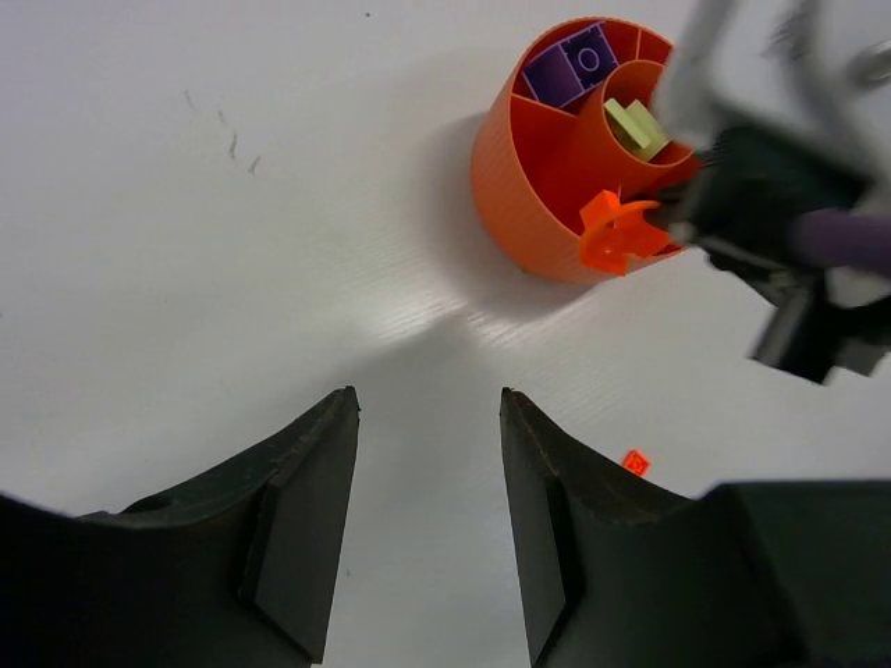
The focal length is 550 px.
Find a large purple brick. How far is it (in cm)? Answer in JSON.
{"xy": [571, 68], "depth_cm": 30.0}
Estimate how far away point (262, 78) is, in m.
0.357
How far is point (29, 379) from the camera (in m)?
0.298
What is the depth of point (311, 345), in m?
0.341
